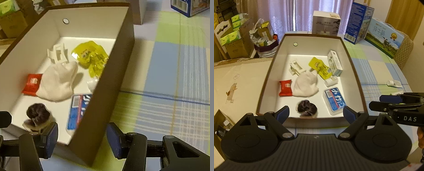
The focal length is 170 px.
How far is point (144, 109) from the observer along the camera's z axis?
321 mm

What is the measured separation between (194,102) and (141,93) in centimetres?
11.4

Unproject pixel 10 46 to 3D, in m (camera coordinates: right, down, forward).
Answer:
(-0.213, -0.091, 0.339)

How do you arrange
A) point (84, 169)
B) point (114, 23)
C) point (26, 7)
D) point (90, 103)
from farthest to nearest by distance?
1. point (26, 7)
2. point (114, 23)
3. point (84, 169)
4. point (90, 103)

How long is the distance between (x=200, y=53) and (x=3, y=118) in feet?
1.431

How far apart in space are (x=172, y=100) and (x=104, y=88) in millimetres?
156

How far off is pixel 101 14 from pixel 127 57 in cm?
13.3

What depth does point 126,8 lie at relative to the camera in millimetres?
372

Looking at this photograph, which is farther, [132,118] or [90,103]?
[132,118]

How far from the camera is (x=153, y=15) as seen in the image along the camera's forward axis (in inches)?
20.28

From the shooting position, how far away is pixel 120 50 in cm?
31.2

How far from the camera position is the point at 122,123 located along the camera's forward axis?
311mm

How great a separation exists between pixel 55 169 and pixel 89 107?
0.494 ft

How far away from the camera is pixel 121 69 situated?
0.343 metres

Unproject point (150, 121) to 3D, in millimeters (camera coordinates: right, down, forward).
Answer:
(85, 66, 304)

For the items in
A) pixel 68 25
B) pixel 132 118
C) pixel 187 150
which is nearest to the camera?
pixel 187 150

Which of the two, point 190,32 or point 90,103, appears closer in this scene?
point 90,103

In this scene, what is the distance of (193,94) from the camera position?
0.318 m

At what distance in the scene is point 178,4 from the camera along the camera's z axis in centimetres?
48.7

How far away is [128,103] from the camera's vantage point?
33.8cm

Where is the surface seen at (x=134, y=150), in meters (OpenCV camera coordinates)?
(0.015, 0.032, 0.079)

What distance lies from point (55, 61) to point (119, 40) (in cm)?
18.6
